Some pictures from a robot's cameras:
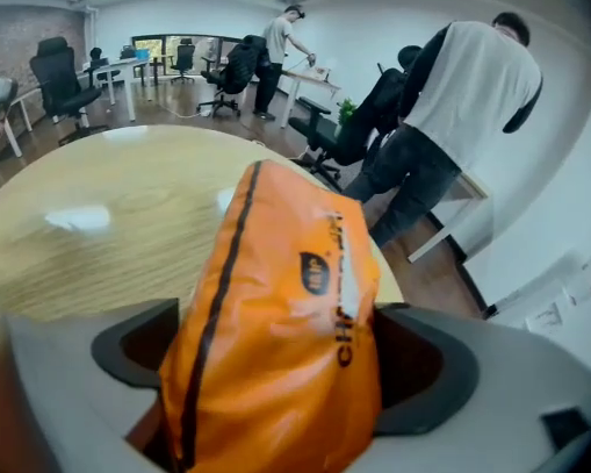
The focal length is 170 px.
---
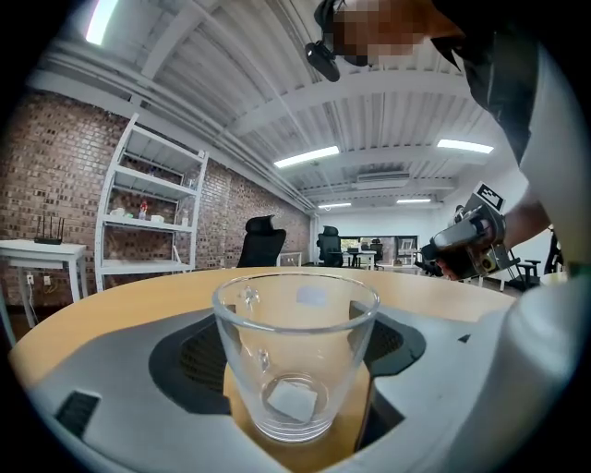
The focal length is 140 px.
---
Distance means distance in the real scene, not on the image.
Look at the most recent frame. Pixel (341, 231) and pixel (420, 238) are 3.13 m apart.
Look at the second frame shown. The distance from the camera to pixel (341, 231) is 5.40 m.
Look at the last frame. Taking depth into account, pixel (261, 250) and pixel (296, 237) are 4.11 m apart.
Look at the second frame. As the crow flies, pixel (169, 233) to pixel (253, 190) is 2.08 m.
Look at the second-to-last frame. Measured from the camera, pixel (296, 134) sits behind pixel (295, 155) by 0.39 m.
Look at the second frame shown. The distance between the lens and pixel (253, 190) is 3.18 m.
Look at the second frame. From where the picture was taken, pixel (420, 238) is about 4.29 m away.
